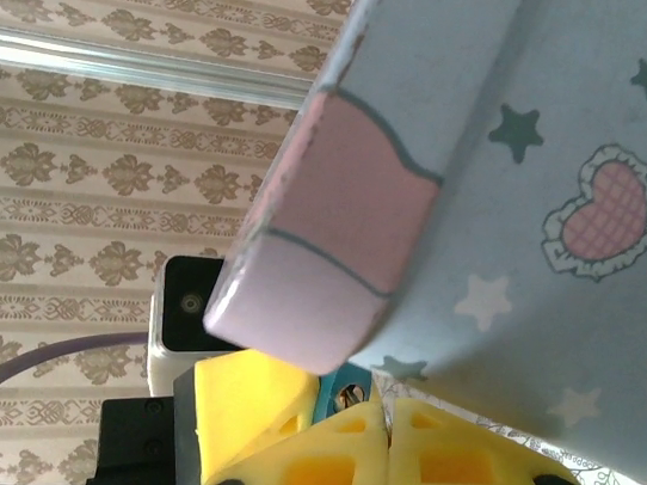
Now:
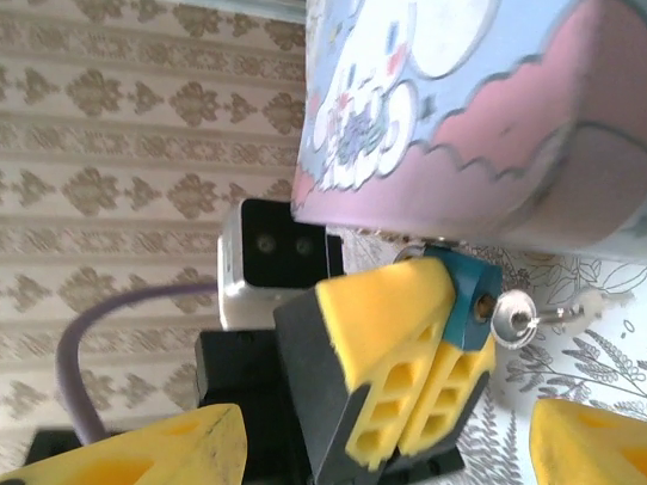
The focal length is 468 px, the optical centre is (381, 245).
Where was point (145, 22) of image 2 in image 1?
[177, 113]
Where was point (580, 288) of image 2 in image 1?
hidden
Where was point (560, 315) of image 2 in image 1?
hidden
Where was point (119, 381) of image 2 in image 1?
hidden
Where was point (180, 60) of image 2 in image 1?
[207, 145]
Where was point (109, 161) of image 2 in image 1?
[135, 236]
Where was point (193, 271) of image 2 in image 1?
hidden
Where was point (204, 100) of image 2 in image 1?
[226, 181]
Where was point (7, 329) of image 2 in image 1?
[22, 395]
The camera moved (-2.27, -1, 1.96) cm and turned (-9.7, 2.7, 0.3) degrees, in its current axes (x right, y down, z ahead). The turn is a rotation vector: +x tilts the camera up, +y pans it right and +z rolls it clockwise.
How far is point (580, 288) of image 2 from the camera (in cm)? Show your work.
Same point in image 1: hidden, so can't triangulate
Depth ≈ 16.9 cm
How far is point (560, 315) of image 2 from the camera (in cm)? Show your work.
Same point in image 1: hidden, so can't triangulate
Depth ≈ 17.5 cm
